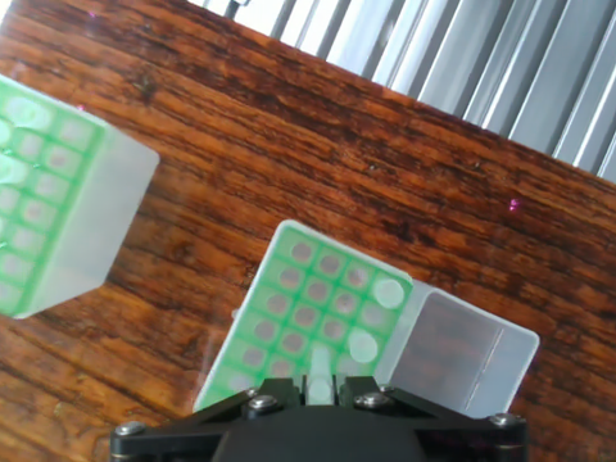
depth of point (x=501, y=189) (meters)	0.467
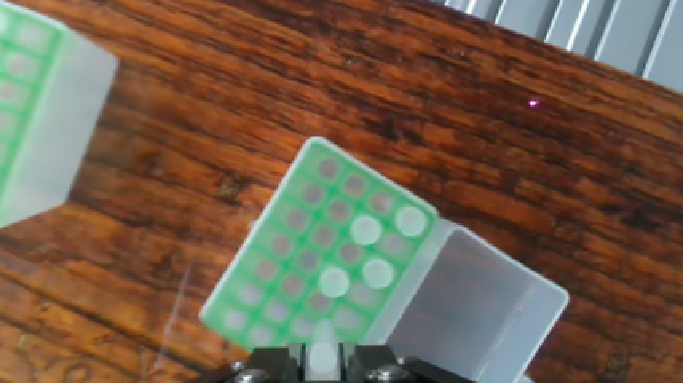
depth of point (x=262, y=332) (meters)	0.411
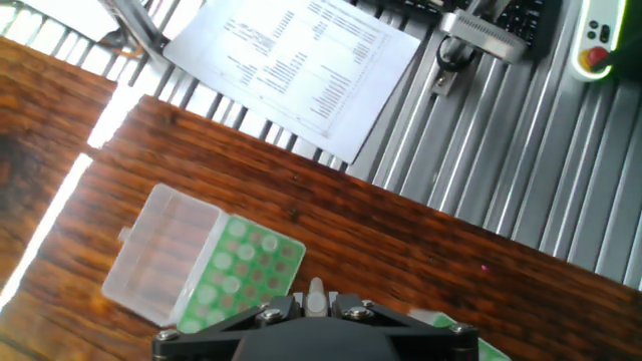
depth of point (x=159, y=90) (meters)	0.637
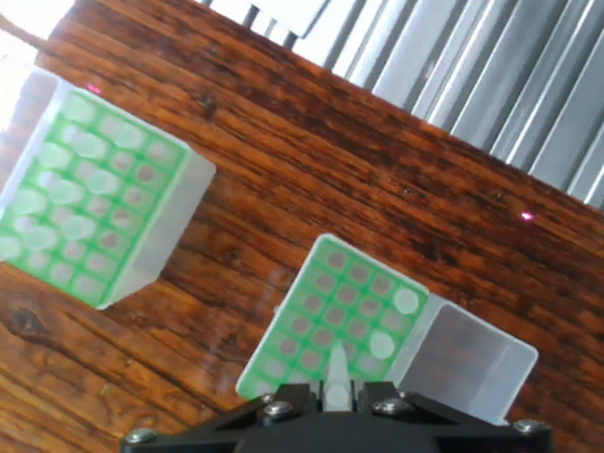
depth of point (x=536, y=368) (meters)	0.535
